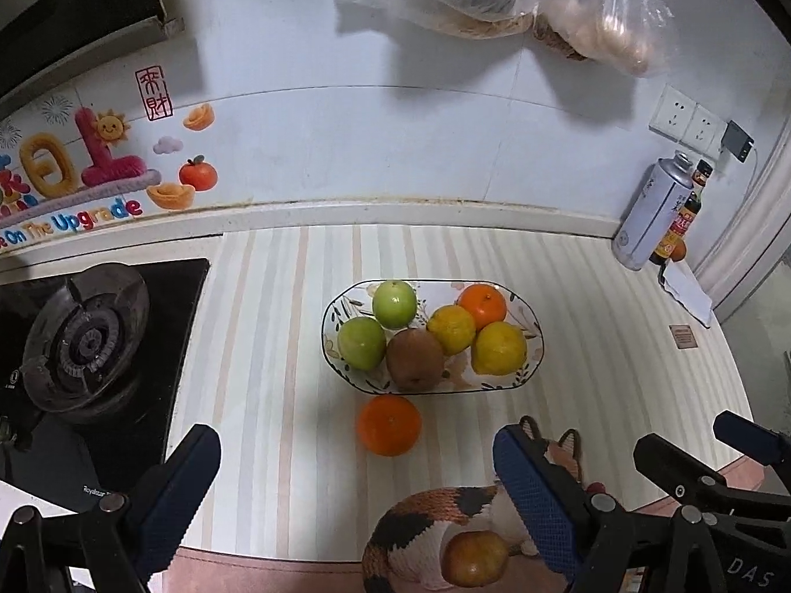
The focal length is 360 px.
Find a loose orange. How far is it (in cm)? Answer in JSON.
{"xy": [389, 424], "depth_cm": 33.6}
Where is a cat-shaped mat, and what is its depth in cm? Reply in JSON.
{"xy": [410, 529], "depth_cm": 32.1}
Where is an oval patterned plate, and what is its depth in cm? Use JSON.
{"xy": [530, 364], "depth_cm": 39.7}
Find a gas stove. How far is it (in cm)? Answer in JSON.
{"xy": [78, 349], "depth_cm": 40.9}
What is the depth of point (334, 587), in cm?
28.7
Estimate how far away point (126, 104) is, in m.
0.34
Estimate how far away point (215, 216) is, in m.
0.53
